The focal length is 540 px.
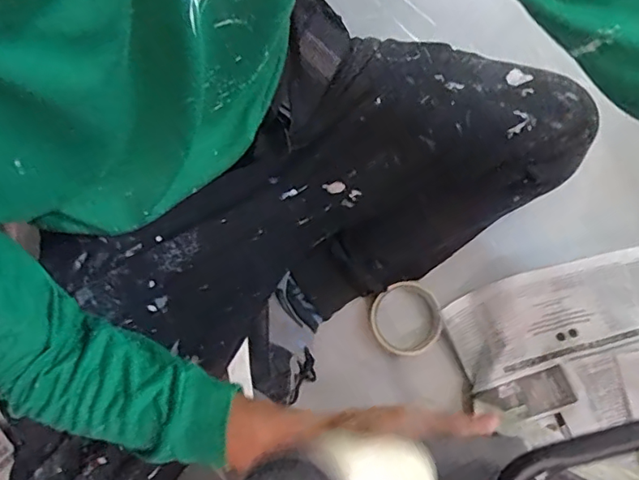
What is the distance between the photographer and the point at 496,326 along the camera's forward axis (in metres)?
0.652

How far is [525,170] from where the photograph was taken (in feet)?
1.966

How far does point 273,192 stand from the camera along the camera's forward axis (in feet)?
1.828

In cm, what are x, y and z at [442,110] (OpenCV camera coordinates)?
(13.5, -14.2, 58.8)

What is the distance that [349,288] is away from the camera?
64.3 cm

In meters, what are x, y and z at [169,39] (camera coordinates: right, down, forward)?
(-0.094, -0.126, 0.336)

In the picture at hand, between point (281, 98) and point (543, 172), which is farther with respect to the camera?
point (543, 172)

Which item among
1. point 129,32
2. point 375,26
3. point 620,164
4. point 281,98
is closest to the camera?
point 129,32

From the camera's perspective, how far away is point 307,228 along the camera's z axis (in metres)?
0.568

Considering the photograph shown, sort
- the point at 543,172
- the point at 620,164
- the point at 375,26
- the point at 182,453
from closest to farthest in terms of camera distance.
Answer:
1. the point at 182,453
2. the point at 543,172
3. the point at 620,164
4. the point at 375,26

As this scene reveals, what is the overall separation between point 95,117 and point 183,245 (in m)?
0.196

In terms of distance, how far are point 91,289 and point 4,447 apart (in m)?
0.259

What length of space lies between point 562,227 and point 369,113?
31.3cm

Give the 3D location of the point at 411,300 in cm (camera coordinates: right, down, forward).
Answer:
(11.7, 7.7, 68.1)

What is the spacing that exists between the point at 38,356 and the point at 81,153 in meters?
0.151

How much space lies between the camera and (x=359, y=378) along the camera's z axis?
663 millimetres

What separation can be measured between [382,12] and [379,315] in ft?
1.412

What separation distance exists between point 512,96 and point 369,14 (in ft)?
0.941

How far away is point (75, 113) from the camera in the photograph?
334 millimetres

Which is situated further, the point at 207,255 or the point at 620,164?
the point at 620,164

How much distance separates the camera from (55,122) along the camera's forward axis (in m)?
0.326

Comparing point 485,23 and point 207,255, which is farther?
point 485,23

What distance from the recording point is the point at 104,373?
1.351 feet
